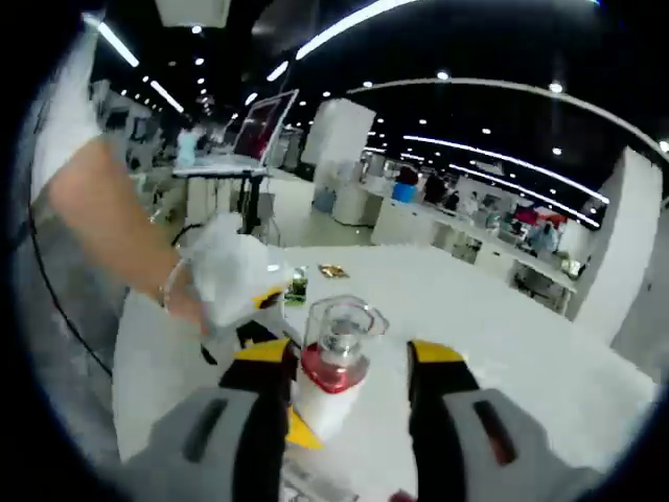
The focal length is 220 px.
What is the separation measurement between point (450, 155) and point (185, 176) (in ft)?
18.492

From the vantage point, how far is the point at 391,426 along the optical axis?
18.0 centimetres

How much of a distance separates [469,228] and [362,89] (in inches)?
127.28

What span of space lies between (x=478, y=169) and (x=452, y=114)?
1755 millimetres

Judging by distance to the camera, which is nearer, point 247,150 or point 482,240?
point 247,150

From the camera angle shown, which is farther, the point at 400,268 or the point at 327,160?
the point at 327,160

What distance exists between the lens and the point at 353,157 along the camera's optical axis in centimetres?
452.4

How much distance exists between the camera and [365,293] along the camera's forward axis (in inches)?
18.44

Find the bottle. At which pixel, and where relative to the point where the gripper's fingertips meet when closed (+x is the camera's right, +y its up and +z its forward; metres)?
[331, 371], offset (-0.021, -0.025, -0.007)

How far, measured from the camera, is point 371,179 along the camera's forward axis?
135.50 inches

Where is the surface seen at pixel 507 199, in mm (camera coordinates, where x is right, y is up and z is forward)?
(3699, 1053, 3960)

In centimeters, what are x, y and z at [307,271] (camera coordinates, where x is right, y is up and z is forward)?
(-9.0, -6.1, 49.6)

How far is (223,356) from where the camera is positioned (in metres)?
0.132

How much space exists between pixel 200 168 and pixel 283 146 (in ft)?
17.000

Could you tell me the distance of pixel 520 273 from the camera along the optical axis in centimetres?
226.8

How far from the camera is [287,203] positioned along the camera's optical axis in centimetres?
199.2

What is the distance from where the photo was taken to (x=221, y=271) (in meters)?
0.127

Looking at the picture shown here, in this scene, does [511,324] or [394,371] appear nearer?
[394,371]
